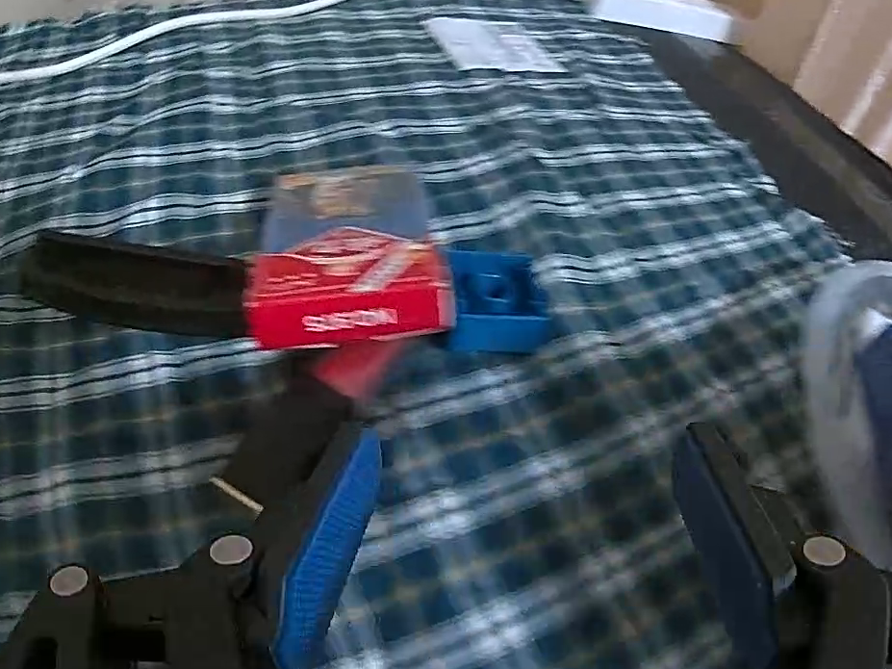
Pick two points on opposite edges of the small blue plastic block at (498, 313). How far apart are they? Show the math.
Actual span: about 3.8 cm
Opposite edges: (498, 354), (500, 252)
Span in pixels = sqrt((500 - 498)^2 + (354 - 252)^2) = 102 px
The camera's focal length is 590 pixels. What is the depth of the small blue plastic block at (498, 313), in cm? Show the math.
Distance = focal length * actual span / span in pixels = 590 * 3.8 / 102 = 22.0 cm
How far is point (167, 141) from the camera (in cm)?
23.9
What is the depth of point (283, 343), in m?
0.16
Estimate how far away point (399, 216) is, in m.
0.20
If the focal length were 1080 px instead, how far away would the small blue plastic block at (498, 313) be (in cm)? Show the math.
Distance = focal length * actual span / span in pixels = 1080 * 3.8 / 102 = 40.2 cm
